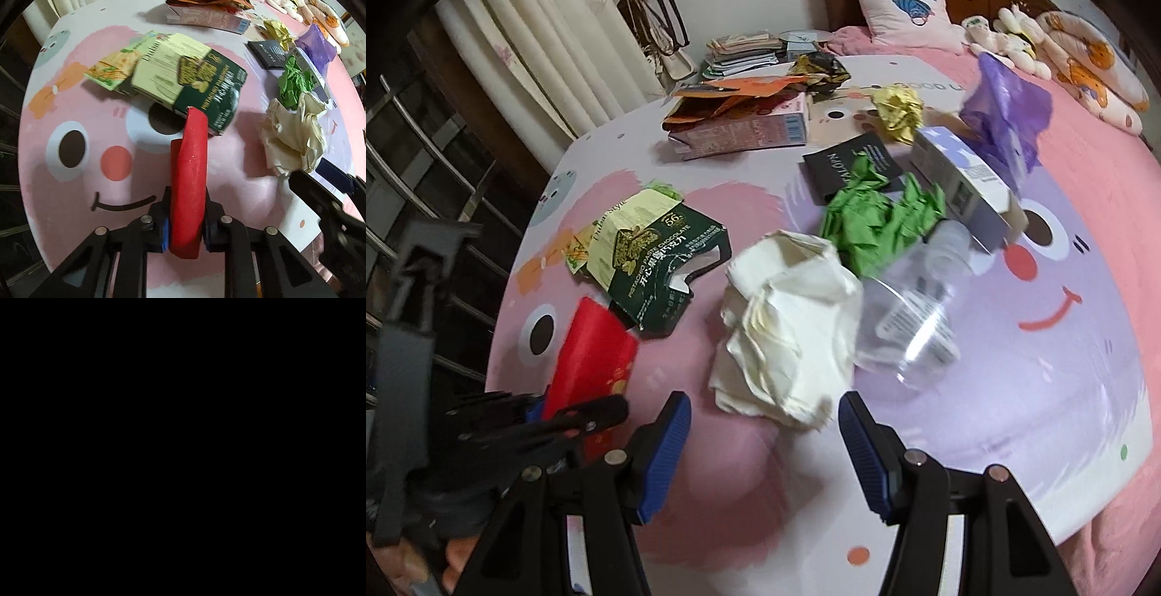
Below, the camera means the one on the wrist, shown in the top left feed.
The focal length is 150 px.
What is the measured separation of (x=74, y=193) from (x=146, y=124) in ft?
0.348

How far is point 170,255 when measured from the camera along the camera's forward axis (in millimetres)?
121

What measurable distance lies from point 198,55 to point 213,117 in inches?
2.44

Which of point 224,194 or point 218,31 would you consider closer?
point 224,194

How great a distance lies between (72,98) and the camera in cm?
13.9

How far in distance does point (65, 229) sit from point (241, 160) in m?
0.211

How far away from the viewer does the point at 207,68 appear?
0.116 metres

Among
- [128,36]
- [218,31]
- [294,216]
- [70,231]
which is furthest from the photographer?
[218,31]

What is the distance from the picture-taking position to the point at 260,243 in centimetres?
6.2

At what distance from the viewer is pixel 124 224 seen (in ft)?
0.403

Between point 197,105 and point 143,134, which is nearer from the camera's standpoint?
point 197,105

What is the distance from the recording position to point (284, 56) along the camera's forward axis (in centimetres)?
18.5

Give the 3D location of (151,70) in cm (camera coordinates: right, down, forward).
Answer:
(-2.7, -6.8, 11.5)

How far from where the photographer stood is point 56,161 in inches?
4.87

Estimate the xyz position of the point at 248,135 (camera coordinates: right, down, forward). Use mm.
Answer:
(72, -15, 155)

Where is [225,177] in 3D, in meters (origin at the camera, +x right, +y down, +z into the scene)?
(0.042, 0.028, 0.143)

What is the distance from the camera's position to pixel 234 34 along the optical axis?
0.194 metres

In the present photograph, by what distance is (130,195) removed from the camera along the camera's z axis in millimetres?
129

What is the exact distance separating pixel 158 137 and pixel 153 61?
2.82 inches

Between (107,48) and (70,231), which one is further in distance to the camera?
(107,48)

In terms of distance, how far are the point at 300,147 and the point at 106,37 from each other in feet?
0.965

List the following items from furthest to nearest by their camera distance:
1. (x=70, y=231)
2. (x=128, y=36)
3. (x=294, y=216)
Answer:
(x=128, y=36), (x=294, y=216), (x=70, y=231)

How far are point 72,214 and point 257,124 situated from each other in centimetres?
23.1
